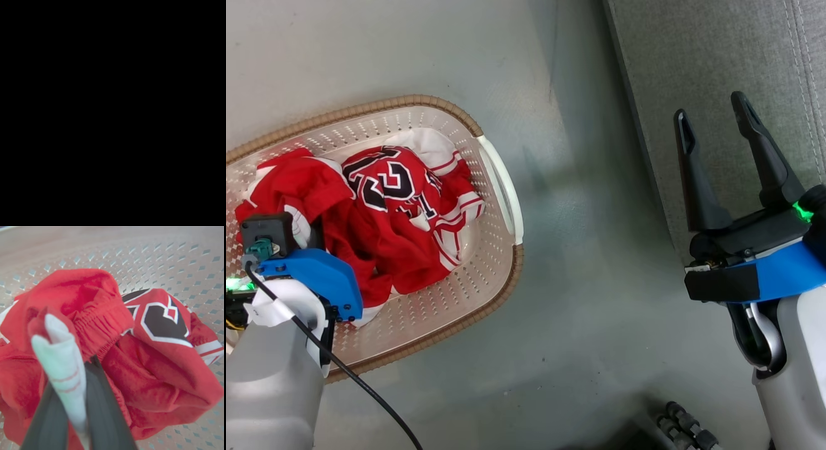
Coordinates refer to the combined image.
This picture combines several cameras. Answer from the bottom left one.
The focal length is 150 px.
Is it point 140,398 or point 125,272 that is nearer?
point 140,398

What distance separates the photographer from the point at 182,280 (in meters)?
0.187

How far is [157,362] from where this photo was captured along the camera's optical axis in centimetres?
11.0

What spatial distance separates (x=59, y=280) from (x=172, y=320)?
3.21 inches

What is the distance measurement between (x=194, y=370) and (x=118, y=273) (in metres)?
0.109

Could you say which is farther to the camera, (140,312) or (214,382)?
(140,312)

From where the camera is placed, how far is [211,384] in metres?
0.098

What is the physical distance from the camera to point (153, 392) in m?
0.113

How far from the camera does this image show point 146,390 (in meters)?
0.114

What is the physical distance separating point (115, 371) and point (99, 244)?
0.096 metres

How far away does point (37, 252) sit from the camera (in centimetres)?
8.9

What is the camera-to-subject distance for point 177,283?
19.2 cm

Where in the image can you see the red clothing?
[69, 297]

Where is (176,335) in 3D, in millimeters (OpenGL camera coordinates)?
(40, 2, -104)

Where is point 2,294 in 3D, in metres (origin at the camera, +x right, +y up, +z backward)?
(-0.087, 0.035, -0.106)

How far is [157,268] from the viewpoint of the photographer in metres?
0.168

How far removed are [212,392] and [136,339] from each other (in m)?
0.053

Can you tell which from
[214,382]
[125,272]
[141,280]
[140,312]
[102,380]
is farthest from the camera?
[141,280]
